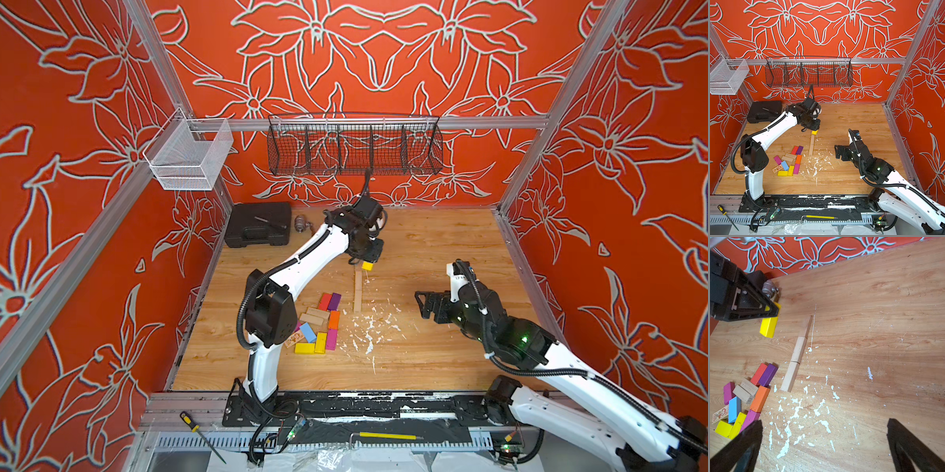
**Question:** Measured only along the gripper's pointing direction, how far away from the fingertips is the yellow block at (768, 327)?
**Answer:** 0.20 metres

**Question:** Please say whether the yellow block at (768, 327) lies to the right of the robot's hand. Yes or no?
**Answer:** no

